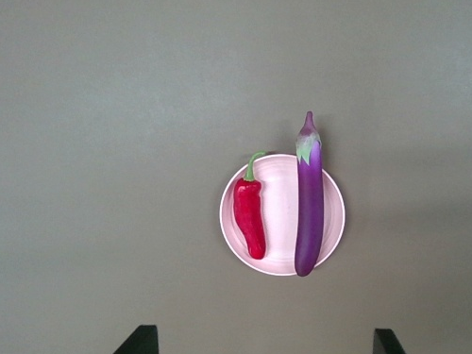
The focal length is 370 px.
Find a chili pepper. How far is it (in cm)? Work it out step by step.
Position in the image: (246, 193)
Edges: (249, 162), (249, 254)
Apparent size = 254 - 162 = 92 px
Physical size ~ 14.8 cm
Distance from the camera = focal length * physical size / apparent size = 370 * 14.8 / 92 = 59.5 cm
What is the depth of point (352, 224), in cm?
60.6
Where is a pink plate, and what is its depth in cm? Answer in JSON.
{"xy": [277, 169], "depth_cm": 58.3}
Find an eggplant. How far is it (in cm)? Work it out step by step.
Position in the image: (310, 230)
Edges: (308, 274), (311, 112)
Apparent size = sqrt((311 - 308)**2 + (274 - 112)**2) = 162 px
Physical size ~ 24.7 cm
Distance from the camera = focal length * physical size / apparent size = 370 * 24.7 / 162 = 56.4 cm
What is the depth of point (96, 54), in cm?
55.6
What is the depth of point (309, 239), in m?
0.548
